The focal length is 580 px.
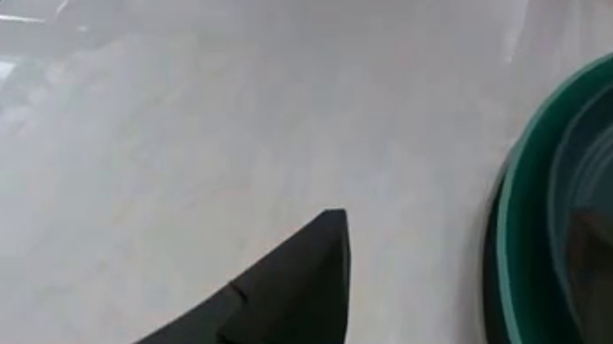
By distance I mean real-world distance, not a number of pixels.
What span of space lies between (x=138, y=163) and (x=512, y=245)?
0.557 ft

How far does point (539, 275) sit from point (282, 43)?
7.33 inches

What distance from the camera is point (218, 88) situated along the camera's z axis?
0.301 metres

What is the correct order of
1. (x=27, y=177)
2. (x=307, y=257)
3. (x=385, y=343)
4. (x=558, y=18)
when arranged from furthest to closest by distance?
1. (x=558, y=18)
2. (x=27, y=177)
3. (x=385, y=343)
4. (x=307, y=257)

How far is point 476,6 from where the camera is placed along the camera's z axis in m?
0.332

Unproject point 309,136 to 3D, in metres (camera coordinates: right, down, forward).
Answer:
(0.002, -0.017, 0.281)

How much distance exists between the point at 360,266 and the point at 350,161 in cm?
5.4

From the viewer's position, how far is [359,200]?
0.259m

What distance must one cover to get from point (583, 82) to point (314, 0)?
16.3 centimetres

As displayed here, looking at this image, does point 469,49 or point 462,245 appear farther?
point 469,49

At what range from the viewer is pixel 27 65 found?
315 mm

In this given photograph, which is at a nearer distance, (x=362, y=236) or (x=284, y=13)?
(x=362, y=236)

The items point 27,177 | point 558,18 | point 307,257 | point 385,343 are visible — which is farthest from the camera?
point 558,18

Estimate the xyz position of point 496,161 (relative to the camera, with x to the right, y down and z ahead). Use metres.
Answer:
(0.091, -0.005, 0.267)

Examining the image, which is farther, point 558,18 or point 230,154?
point 558,18

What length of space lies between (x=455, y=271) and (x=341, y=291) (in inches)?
6.11

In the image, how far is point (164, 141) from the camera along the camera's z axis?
283 millimetres

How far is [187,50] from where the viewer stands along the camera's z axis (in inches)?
12.48

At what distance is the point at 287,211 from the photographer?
0.846 feet

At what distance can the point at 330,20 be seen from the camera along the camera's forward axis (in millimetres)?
328

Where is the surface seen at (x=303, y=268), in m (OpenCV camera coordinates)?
(0.000, 0.013, 0.080)

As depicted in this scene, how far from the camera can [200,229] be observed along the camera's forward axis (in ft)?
0.837

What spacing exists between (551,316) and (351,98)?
0.147 m
